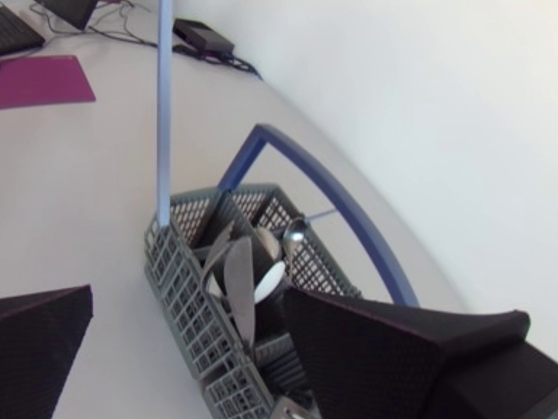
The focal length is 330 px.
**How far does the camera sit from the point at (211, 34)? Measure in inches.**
39.3 inches

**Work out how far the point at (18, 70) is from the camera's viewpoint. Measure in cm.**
50.3 centimeters

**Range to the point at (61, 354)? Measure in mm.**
73 millimeters

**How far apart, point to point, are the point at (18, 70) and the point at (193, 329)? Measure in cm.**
67.1 centimeters

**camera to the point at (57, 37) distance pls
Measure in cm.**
68.4 centimeters

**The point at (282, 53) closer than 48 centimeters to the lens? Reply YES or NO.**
NO

